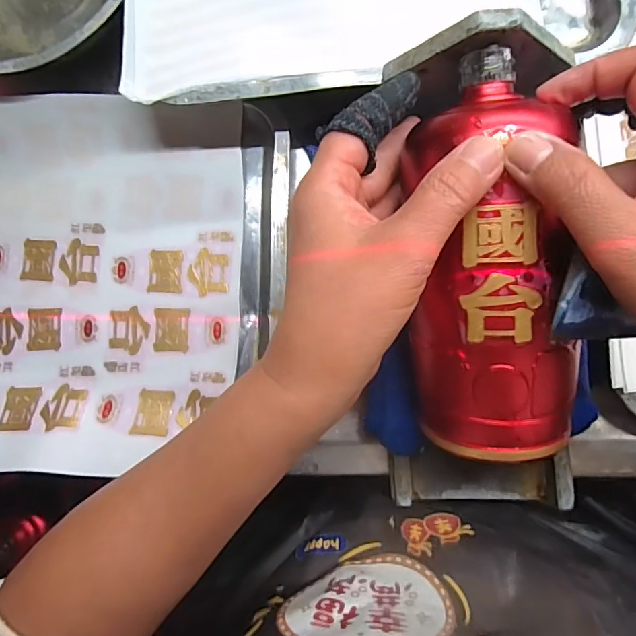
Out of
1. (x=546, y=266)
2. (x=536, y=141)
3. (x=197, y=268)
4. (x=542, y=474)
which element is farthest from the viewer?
(x=197, y=268)

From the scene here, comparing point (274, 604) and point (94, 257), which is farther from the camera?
point (94, 257)

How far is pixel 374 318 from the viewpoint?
17.4 cm

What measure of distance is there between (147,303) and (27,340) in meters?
0.10

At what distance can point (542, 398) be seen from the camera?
0.727 ft

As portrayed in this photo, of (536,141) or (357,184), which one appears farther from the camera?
(357,184)

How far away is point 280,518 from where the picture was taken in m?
0.40

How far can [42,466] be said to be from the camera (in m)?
0.32

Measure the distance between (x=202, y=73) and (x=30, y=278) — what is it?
0.20m

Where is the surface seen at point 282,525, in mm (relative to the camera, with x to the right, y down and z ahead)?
(-29, 164, 400)

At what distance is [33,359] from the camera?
347 millimetres

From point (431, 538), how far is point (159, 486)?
0.506ft

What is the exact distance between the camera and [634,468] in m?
0.31

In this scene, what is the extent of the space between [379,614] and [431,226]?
194mm

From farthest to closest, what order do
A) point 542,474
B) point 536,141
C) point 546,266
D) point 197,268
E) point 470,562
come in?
point 197,268 → point 542,474 → point 470,562 → point 546,266 → point 536,141

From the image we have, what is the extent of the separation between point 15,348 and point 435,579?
32.0 cm

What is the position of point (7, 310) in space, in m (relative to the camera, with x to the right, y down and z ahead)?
(-0.232, -0.008, 0.348)

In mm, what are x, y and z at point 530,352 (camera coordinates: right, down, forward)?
(93, 14, 210)

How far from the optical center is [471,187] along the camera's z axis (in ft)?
0.57

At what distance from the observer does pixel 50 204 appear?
344 millimetres

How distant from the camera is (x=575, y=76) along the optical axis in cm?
19.1

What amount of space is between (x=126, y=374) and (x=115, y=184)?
14.0 centimetres

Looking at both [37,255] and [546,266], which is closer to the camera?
[546,266]
